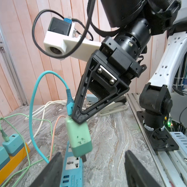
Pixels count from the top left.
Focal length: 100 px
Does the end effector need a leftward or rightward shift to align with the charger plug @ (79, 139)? left
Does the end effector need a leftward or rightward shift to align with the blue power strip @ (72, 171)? left
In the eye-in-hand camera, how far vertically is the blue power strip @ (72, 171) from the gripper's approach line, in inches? down 6.9
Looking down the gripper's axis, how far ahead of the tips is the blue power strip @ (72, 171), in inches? 3.3
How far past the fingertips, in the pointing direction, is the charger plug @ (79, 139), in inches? 1.4
